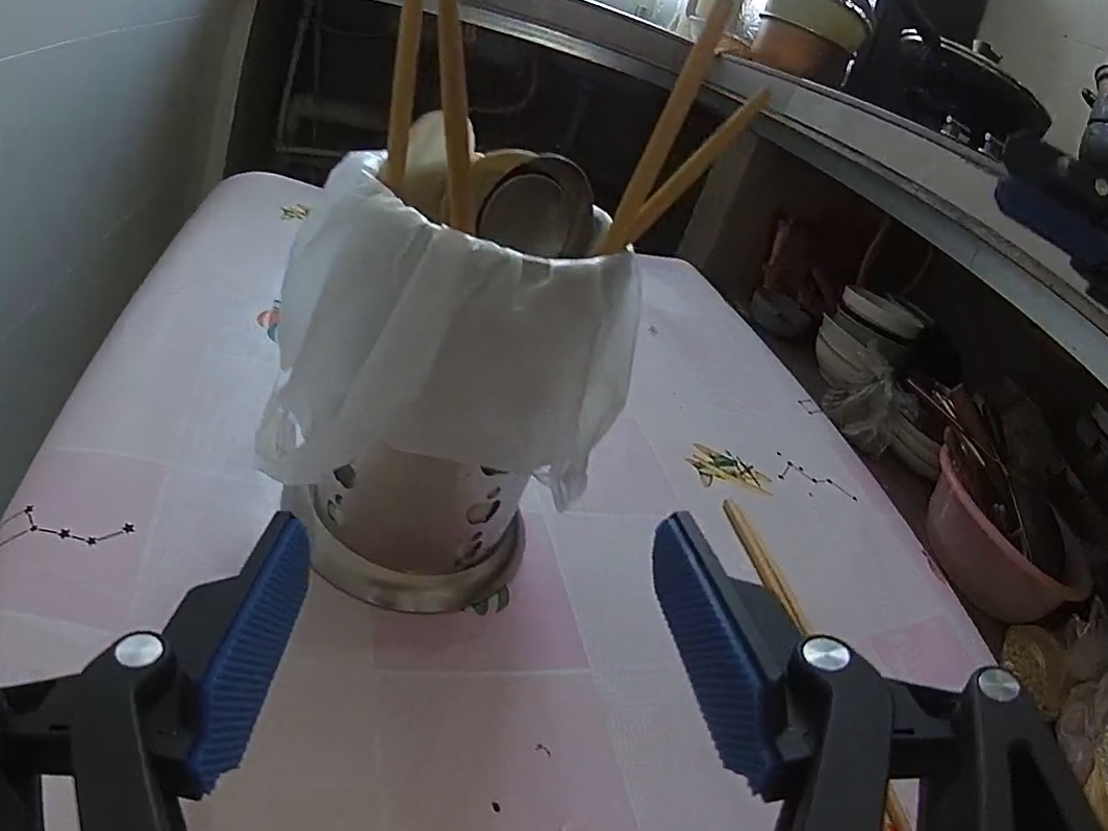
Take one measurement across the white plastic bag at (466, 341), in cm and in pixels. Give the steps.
Physical size ≈ 12.6 cm
Edges: (281, 310), (631, 369)
Size in the image = √((631 − 281)² + (369 − 310)²) = 355 px
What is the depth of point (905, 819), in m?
0.203
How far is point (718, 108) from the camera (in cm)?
115.1
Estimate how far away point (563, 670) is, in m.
0.258
